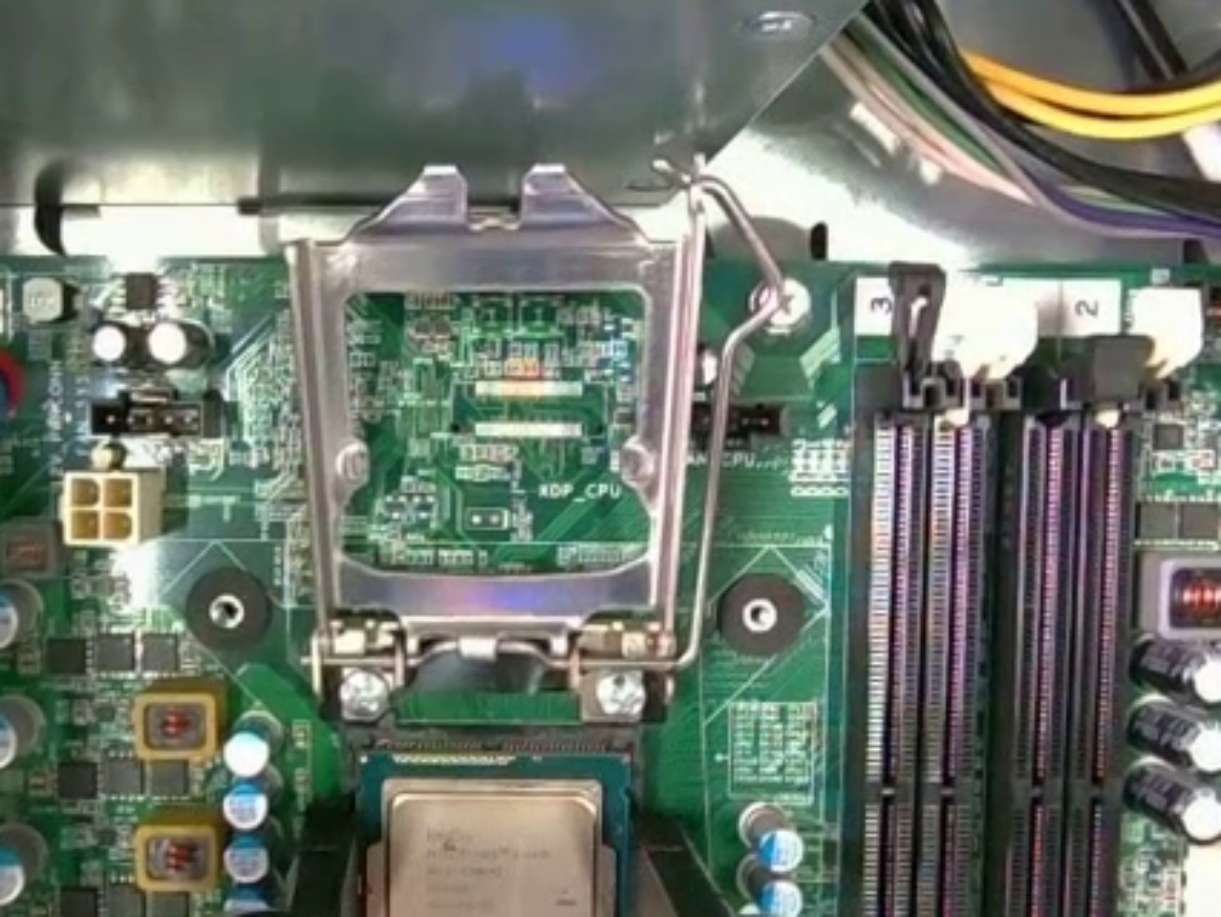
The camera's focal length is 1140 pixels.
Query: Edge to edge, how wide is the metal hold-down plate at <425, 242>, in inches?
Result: 1.9 inches.
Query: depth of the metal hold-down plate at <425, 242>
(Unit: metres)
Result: 0.132 metres.
